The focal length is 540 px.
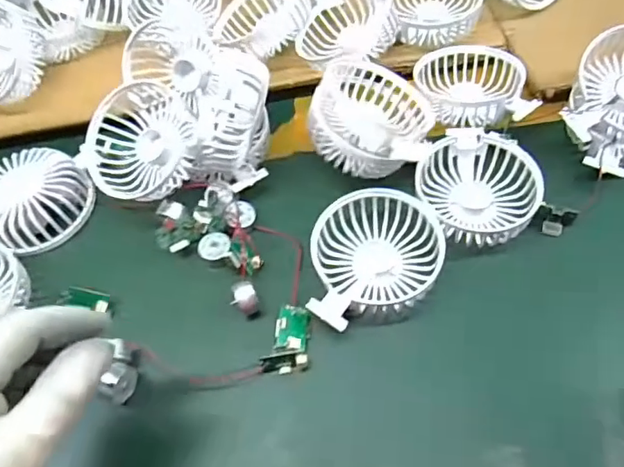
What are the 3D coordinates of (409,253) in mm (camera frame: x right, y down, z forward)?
(70, 15, 388)

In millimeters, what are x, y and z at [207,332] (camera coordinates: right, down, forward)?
(-75, 71, 395)

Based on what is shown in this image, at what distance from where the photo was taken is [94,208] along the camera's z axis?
1.442 ft

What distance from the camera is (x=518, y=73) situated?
1.423ft

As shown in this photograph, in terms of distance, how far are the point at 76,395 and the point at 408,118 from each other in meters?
0.308

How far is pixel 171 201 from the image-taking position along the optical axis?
0.413 m

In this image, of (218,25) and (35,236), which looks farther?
(218,25)

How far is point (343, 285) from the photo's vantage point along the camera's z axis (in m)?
0.375

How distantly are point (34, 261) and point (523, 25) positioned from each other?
0.542 metres

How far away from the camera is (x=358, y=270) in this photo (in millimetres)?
383

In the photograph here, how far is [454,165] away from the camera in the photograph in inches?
16.65

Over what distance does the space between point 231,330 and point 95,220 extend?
0.476 ft

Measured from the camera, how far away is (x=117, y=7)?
1.656ft

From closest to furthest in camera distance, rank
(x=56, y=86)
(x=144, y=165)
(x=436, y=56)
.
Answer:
(x=144, y=165) → (x=436, y=56) → (x=56, y=86)

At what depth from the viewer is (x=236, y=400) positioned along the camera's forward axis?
39.3 cm

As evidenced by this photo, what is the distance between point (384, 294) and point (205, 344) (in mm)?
132

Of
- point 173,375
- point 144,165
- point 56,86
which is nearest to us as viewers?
point 173,375

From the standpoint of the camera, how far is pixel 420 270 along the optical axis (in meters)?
0.381

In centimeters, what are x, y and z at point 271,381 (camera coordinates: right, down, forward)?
(-2.9, 10.7, 40.1)

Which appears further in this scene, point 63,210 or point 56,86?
point 56,86

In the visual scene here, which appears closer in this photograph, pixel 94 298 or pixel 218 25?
pixel 94 298

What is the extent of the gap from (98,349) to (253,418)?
0.166 m

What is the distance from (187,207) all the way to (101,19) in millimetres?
225
